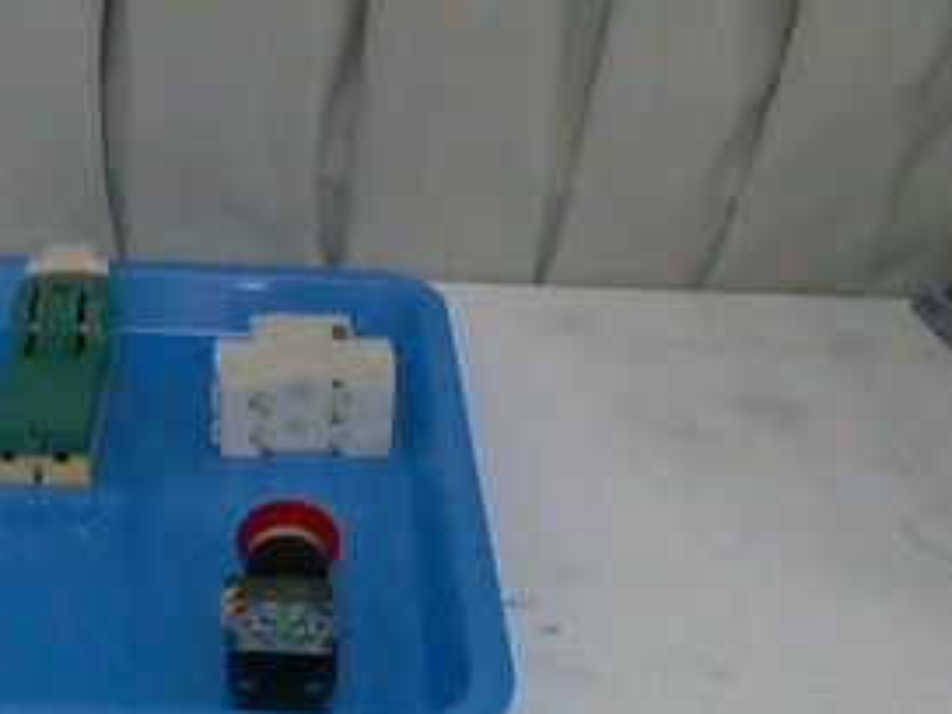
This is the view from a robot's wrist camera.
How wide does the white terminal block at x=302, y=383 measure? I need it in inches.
2.9 inches
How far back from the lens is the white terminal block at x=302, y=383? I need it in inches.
22.9 inches
